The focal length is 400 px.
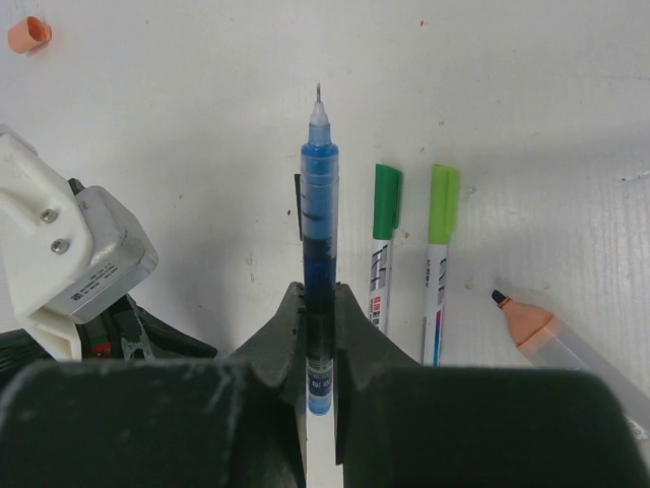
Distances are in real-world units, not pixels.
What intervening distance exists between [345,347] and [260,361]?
0.064 ft

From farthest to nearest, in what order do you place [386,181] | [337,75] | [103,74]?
[103,74] > [337,75] > [386,181]

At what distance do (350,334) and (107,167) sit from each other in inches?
13.26

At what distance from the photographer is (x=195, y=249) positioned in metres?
0.303

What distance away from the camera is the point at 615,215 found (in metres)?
0.176

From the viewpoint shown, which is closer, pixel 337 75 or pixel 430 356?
pixel 430 356

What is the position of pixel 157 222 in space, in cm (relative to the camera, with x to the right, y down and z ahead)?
(-13.8, -2.0, 32.1)

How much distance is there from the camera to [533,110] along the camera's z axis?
0.622ft

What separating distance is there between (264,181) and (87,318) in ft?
0.470

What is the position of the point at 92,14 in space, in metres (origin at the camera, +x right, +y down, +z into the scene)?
(-0.208, -0.206, 0.348)

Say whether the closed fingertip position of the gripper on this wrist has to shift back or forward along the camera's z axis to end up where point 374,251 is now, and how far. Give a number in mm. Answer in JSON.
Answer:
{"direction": "forward", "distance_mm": 75}

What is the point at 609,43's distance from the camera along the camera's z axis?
0.571ft

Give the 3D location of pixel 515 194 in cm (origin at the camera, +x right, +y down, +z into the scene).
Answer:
(9.4, -2.6, 19.5)

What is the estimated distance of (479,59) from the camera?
0.200 m

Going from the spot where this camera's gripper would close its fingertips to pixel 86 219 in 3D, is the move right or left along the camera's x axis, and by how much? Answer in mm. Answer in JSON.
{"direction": "left", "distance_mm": 89}

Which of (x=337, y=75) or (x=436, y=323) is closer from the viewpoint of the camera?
(x=436, y=323)

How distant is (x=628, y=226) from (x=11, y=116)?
55.4cm

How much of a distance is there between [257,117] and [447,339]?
186mm

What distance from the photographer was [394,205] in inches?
8.65

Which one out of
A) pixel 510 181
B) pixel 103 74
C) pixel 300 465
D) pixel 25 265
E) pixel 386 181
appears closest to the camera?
pixel 300 465

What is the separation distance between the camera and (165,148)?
1.025 feet

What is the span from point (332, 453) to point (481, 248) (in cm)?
16.1

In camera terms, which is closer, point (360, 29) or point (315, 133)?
point (315, 133)

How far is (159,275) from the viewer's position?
324 mm

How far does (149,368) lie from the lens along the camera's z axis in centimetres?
3.4

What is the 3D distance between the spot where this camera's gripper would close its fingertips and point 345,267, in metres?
0.094

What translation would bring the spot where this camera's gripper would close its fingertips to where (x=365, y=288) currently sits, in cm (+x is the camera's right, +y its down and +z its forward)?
(2.5, 0.7, 8.8)
